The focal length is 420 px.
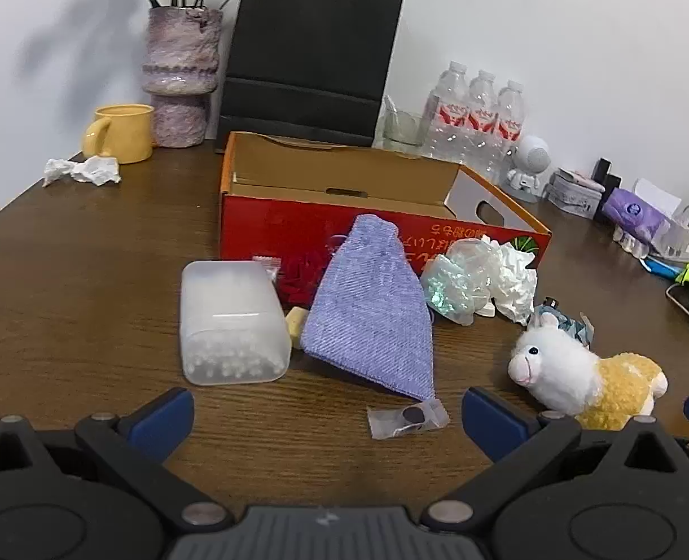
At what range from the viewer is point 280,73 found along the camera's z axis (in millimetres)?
601

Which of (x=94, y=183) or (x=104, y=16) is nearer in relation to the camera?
(x=94, y=183)

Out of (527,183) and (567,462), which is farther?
(527,183)

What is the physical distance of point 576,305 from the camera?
1.442ft

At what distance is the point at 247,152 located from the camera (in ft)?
1.691

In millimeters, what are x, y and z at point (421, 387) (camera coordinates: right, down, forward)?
(51, 71, 269)

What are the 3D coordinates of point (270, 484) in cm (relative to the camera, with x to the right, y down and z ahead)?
(-3.7, 10.4, 19.5)

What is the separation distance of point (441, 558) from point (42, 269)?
378mm

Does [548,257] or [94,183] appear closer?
[94,183]

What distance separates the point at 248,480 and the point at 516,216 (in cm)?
41.0

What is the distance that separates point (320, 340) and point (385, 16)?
1.807ft

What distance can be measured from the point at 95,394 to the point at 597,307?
515 mm

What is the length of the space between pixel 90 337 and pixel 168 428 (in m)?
0.185

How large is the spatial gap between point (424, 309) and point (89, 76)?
76.6 centimetres

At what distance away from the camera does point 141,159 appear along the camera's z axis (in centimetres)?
56.3

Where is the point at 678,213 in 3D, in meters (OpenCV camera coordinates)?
(0.683, -0.139, 0.652)

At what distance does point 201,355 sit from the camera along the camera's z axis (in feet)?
0.754

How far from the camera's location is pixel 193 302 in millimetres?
245

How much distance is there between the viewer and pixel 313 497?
19.3 cm

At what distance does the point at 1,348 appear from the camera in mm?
216

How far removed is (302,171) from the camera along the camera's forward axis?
0.545 m

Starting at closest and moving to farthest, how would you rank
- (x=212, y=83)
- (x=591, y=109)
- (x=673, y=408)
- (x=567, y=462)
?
(x=567, y=462) < (x=673, y=408) < (x=212, y=83) < (x=591, y=109)

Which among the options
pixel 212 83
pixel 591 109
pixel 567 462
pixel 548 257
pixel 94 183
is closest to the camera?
pixel 567 462
